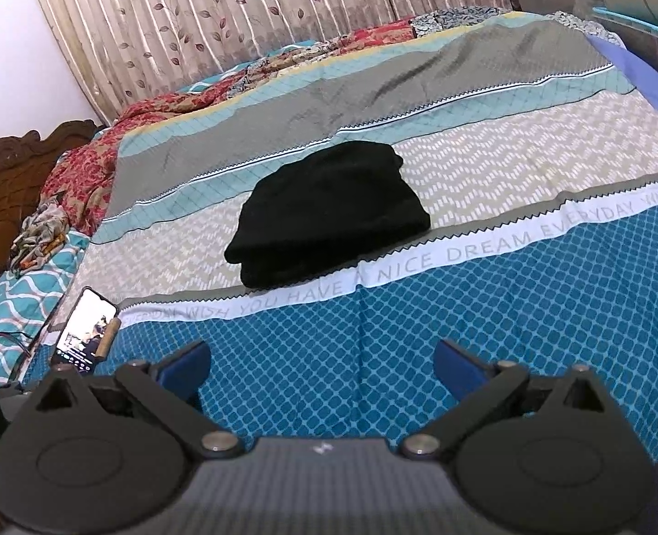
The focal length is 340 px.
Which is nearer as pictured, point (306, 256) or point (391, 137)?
point (306, 256)

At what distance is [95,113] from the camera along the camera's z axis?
1.28 m

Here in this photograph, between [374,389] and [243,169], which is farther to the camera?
[243,169]

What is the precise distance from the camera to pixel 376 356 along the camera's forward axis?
11.06 inches

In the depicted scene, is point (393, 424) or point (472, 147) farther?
point (472, 147)

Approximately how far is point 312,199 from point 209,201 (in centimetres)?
36.6

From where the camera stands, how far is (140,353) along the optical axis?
1.290 ft

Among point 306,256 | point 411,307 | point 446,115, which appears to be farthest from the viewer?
point 446,115

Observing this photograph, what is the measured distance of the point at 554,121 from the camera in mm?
427

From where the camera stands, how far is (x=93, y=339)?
431mm

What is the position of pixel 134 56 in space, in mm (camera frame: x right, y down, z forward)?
(-864, -939, 1129)

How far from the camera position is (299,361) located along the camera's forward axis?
308mm

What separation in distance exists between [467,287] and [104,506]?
297mm

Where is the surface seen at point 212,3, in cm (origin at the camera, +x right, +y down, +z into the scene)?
(-45.2, -103.8, 99.4)

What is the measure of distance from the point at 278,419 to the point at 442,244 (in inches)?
9.08

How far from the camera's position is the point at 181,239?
59.2 centimetres

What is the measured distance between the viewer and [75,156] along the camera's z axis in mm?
949

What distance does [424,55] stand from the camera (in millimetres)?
622

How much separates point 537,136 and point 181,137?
84.1 centimetres

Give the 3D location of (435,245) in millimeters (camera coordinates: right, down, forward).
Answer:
(109, -22, 339)

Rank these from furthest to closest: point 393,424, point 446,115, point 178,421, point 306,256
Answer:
point 446,115 → point 306,256 → point 393,424 → point 178,421

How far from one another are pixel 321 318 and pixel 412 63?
59.9cm

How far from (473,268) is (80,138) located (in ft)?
5.29
